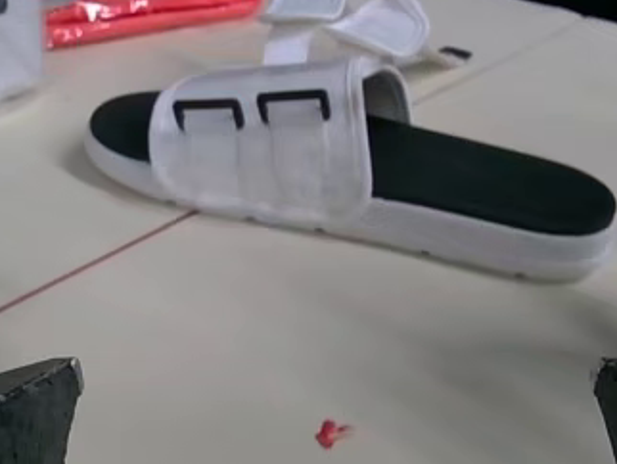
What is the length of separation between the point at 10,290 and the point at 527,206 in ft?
0.750

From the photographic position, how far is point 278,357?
11.00 inches

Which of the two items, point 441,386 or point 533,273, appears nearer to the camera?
point 441,386

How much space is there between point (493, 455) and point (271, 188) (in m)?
0.159

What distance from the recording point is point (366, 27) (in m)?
0.502

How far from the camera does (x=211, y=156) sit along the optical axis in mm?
351

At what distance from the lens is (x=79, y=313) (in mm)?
289

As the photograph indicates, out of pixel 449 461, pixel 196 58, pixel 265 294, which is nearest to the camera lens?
pixel 449 461

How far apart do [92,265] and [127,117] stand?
111mm

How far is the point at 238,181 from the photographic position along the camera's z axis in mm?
351

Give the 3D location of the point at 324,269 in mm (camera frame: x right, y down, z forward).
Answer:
(7, 17, 332)

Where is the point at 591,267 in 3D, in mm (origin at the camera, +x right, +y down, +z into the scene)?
(129, 17, 351)

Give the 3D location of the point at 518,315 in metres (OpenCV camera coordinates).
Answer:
(0.089, 0.036, 0.321)

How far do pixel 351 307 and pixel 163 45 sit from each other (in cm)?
32.6

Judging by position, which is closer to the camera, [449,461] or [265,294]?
[449,461]

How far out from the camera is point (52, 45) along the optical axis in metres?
0.510

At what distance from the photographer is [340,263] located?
338 millimetres

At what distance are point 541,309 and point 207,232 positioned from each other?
5.98 inches

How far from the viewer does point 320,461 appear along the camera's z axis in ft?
0.777

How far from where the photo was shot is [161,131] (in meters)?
0.353

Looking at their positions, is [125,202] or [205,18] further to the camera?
[205,18]

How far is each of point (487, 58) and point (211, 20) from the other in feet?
0.714

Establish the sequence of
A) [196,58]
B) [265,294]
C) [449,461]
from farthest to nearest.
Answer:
[196,58], [265,294], [449,461]
